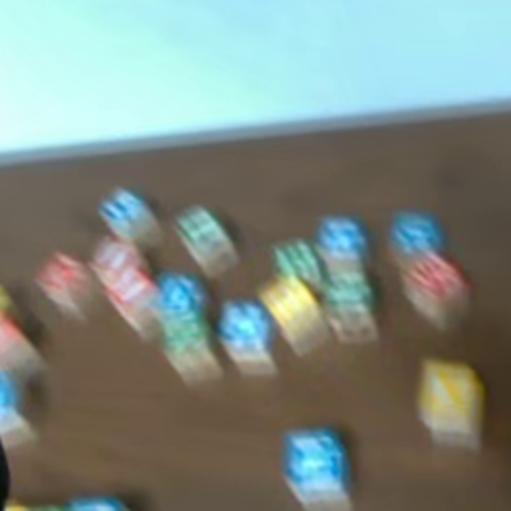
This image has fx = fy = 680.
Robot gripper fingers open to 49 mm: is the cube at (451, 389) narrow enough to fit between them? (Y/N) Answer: Y
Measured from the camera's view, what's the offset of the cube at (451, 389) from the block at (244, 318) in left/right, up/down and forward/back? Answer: Right: 136 mm, down: 34 mm, back: 63 mm
